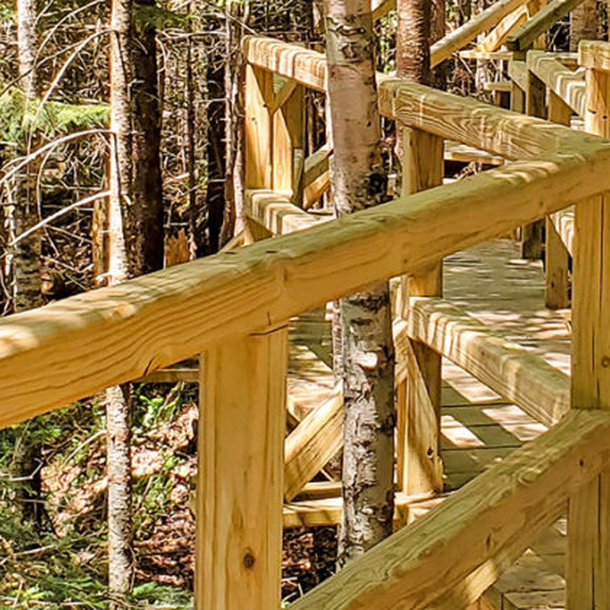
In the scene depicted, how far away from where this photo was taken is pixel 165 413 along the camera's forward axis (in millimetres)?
11447

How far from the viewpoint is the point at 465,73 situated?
756 inches

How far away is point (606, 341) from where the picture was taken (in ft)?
13.4

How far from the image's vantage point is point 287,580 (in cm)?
922

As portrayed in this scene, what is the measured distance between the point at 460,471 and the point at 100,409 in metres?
5.41

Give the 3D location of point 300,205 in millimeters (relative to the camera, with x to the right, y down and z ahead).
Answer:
(-22, -535, 7849)

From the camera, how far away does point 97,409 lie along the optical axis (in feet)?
36.0

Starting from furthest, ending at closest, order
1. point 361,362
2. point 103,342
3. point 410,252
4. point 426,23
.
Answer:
point 426,23
point 361,362
point 410,252
point 103,342

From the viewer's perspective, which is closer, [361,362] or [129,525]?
[361,362]

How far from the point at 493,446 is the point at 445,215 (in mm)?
2990

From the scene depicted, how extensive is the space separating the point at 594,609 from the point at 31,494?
4.84 metres

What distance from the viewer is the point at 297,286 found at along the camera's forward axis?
8.46 ft

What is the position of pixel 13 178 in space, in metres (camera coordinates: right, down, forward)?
(-1.71, -0.74, 8.74)

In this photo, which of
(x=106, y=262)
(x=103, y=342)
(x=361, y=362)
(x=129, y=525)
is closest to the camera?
(x=103, y=342)

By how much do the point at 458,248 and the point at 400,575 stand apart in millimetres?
793

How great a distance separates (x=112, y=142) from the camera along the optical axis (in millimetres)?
8722

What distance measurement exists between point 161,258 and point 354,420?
5479mm

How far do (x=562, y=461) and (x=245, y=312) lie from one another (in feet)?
5.45

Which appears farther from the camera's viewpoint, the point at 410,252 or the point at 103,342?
the point at 410,252

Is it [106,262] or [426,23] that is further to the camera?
[106,262]

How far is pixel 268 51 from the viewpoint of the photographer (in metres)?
7.19

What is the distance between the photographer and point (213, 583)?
238 cm

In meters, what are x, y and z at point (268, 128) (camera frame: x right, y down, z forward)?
(-0.19, -0.95, 7.86)
